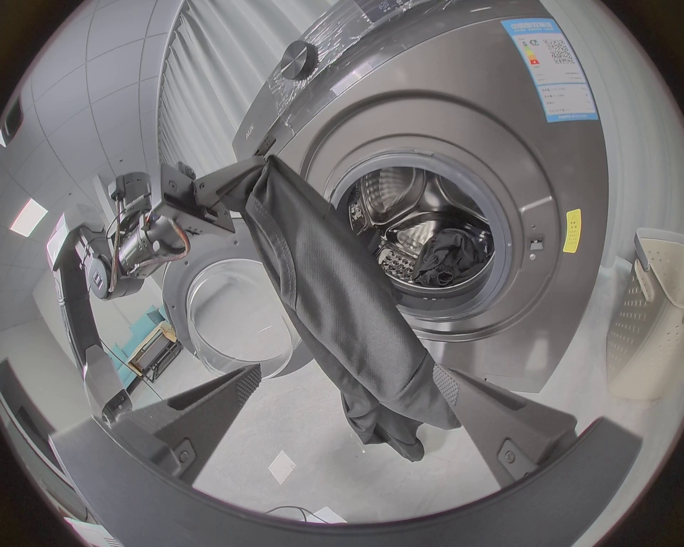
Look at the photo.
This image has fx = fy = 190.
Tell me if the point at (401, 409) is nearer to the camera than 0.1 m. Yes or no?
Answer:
No.
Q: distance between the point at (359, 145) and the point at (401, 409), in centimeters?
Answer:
It's about 33.9 cm.
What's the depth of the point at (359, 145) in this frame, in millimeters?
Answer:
It's 230 mm away.
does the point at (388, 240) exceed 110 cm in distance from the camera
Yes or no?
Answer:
No.
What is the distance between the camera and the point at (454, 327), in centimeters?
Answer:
Looks like 33.3 cm.
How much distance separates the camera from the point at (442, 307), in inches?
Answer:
It's 13.5 in away.
